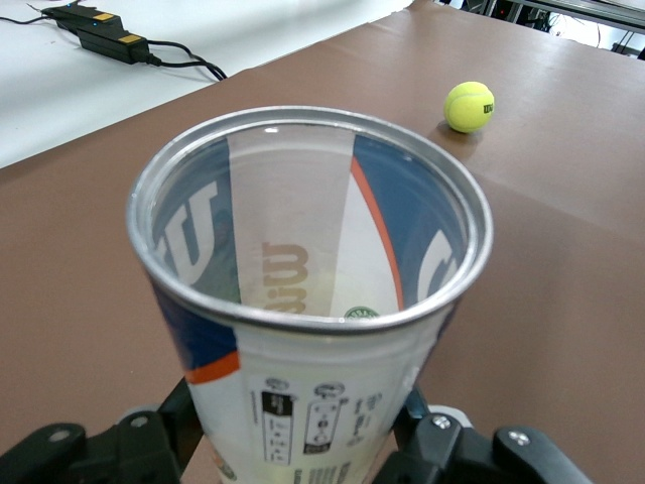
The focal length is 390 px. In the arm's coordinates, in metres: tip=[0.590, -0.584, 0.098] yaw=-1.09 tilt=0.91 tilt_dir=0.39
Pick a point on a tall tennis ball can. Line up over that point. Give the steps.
Tall tennis ball can: pixel (312, 241)
Spot straight below the gripper: (291, 471)
Gap right in the picture ≈ 0.000 m
Gap up in the picture ≈ 0.039 m
Picture right, in the arm's axes = (cos(yaw), sin(yaw)) = (cos(-1.09), sin(-1.09)) = (0.462, -0.887)
Picture up, in the arm's axes = (-sin(yaw), cos(yaw)) = (0.887, 0.462)
Move = gap right × picture right + gap up × picture up = 0.000 × (0.462, -0.887) + 0.039 × (0.887, 0.462) = (0.035, 0.018) m
Target = tip + move = (0.590, -0.584) + (0.035, 0.018) = (0.625, -0.566) m
Length of the move = √(0.035² + 0.018²) = 0.039 m
Lined up to begin with (within 0.02 m)? 0.039 ≥ 0.02, so no
